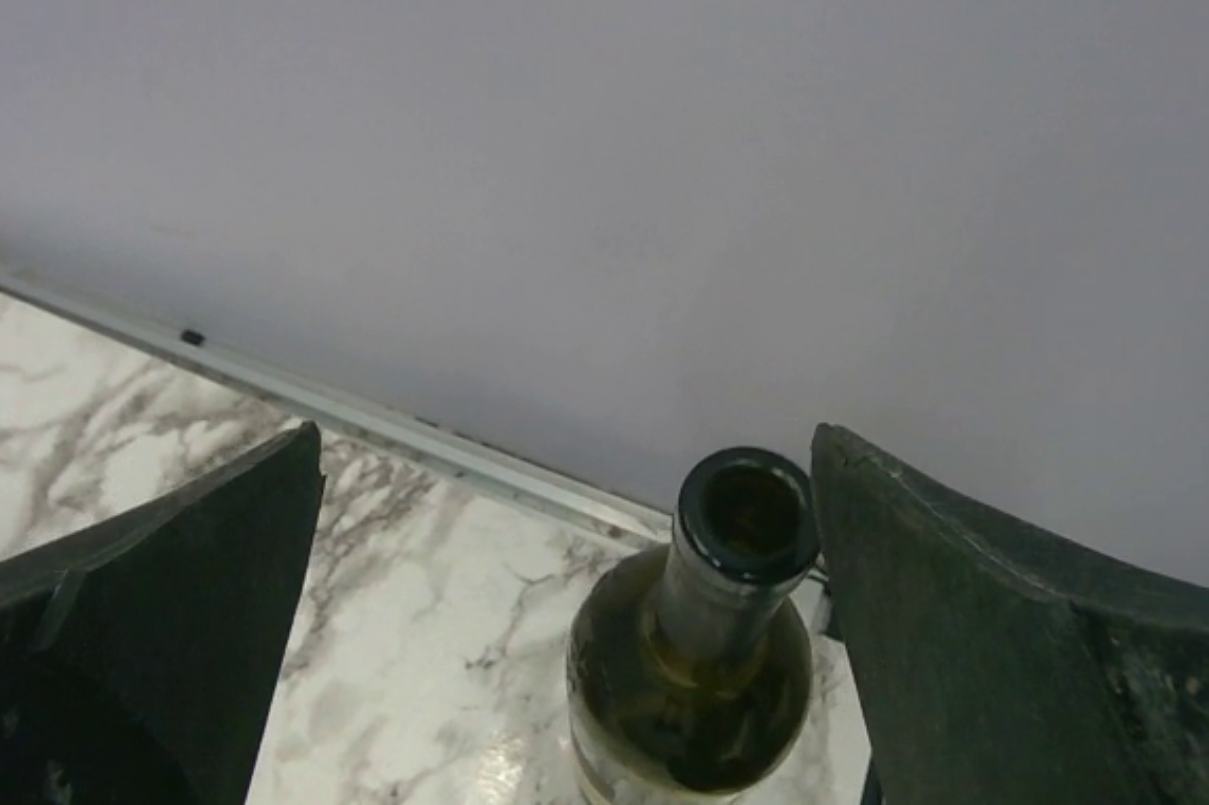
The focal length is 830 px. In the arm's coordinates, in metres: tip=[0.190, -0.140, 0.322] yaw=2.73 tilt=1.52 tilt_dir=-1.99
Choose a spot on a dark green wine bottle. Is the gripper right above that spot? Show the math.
Dark green wine bottle: at (690, 643)
Where the gripper would land: (585, 633)
Offset right in the picture: about 0.025 m
Offset up in the picture: about -0.017 m
Picture right, in the arm's axes = (cos(yaw), sin(yaw)) = (cos(2.73), sin(2.73)) = (-0.916, 0.400)
Picture up, in the arm's axes = (-sin(yaw), cos(yaw)) = (-0.400, -0.916)
Move = offset right * picture right + offset up * picture up = 0.025 * (-0.916, 0.400) + (-0.017) * (-0.400, -0.916) = (-0.016, 0.026) m
New position = tip + move = (0.190, -0.140) + (-0.016, 0.026) = (0.174, -0.114) m
Distance to move = sqrt((-0.016)^2 + 0.026^2) = 0.031 m
Lined up (within 0.02 m)? 0.031 >= 0.02, so no
